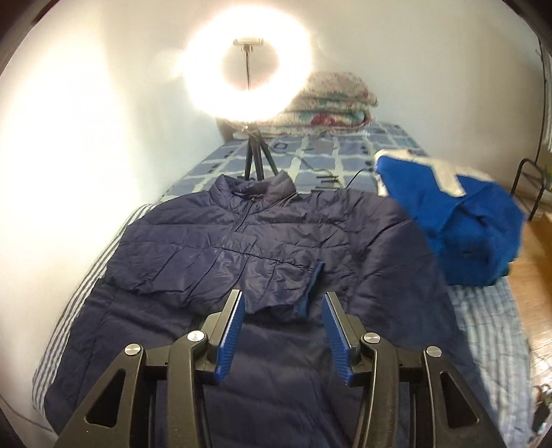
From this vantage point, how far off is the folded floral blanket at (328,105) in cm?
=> Roughly 91.8 cm from the viewpoint.
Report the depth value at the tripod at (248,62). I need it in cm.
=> It's 40.4 cm away.
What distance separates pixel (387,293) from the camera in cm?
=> Somewhere near 22.8 cm.
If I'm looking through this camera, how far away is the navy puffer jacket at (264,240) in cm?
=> That's 38.9 cm.
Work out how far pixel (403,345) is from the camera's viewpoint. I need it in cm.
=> 19.1 cm, roughly.
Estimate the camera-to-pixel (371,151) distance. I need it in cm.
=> The depth is 77.7 cm.
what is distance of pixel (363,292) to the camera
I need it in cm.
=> Maybe 25.0 cm.
